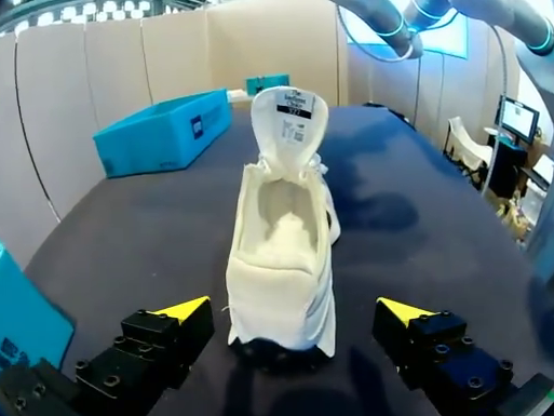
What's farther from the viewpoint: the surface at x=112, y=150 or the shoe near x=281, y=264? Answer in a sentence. Comparing the shoe near x=281, y=264 and the surface at x=112, y=150, the more distant object is the surface at x=112, y=150.
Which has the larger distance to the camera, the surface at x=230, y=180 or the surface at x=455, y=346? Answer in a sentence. Of the surface at x=230, y=180 and the surface at x=455, y=346, the more remote from the camera is the surface at x=230, y=180.
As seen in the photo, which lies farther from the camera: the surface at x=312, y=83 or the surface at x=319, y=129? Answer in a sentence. Of the surface at x=312, y=83 and the surface at x=319, y=129, the one farther from the camera is the surface at x=312, y=83.
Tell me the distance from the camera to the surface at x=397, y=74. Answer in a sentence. From the lens, the surface at x=397, y=74 is about 167.1 centimeters away.
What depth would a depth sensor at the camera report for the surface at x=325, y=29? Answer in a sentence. Looking through the camera, the surface at x=325, y=29 is about 171.7 centimeters away.
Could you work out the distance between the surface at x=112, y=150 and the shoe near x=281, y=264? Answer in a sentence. As the crow flies, the surface at x=112, y=150 to the shoe near x=281, y=264 is 61.2 centimeters.
